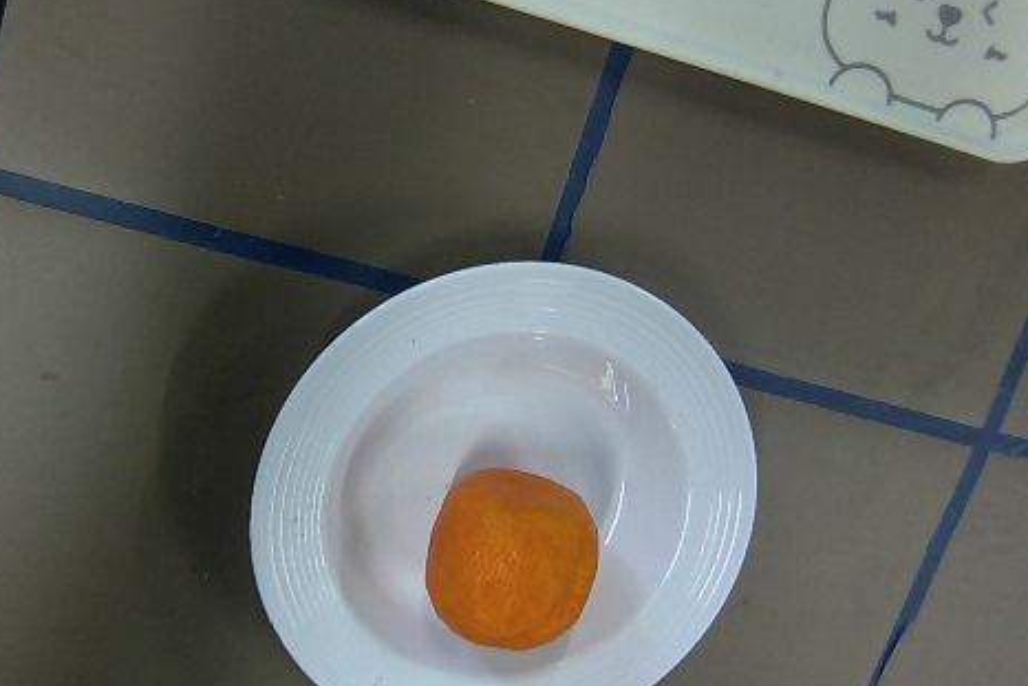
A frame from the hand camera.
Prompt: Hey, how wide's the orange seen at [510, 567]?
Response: Around 6.8 centimeters across.

